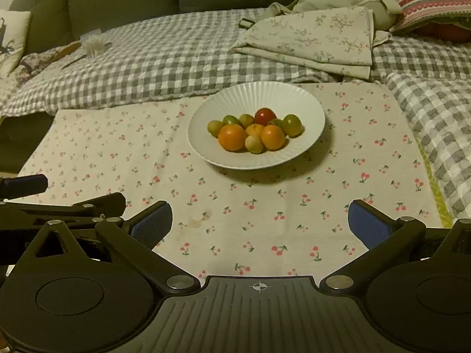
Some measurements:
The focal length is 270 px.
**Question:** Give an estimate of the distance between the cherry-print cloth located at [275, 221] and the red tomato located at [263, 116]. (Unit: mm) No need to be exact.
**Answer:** 172

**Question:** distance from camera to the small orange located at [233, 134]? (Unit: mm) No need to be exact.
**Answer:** 384

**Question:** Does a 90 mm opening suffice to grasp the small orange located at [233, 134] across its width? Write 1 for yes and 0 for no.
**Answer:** 1

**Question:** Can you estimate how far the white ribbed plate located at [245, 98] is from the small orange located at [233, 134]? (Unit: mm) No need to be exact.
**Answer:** 116

